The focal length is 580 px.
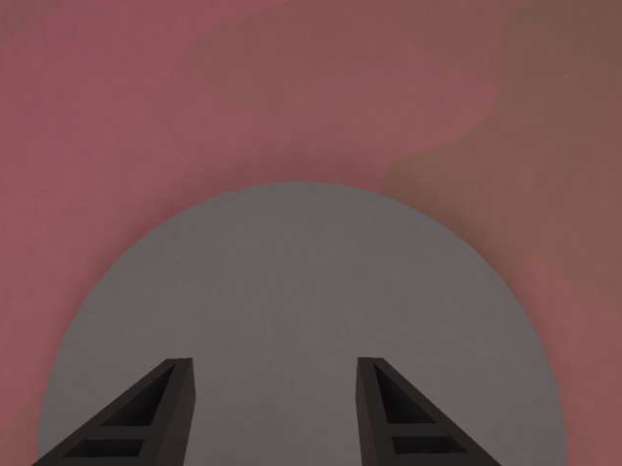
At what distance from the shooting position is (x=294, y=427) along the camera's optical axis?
108 millimetres

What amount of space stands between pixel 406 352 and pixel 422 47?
0.283 ft

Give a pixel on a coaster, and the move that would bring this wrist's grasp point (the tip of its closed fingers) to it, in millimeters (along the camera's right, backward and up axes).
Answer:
[303,327], offset (4, -32, 2)

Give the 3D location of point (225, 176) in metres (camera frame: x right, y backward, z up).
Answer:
(-0.019, -0.133, 0.013)

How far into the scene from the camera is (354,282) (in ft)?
0.40

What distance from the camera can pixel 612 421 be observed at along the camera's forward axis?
0.12 meters

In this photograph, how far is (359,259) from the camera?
0.12 metres

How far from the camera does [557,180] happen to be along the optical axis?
144mm

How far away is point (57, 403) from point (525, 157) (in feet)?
0.39

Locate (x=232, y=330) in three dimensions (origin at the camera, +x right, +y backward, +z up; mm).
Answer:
(-15, -114, -19)

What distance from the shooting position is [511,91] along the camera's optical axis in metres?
0.15

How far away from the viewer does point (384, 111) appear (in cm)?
14.7

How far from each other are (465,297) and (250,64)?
0.258ft

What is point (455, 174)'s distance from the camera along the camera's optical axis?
0.14 m

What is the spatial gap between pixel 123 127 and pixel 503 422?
0.10 m
